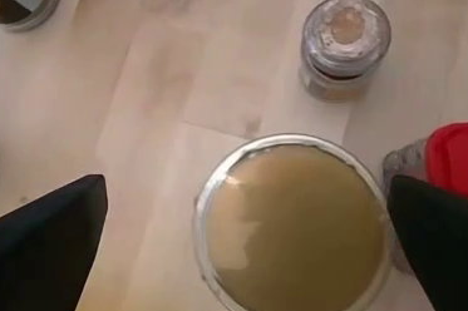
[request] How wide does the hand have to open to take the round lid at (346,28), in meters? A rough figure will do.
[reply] Maybe 0.04 meters.
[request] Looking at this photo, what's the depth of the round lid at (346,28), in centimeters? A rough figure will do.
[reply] Depth: 18 centimeters.
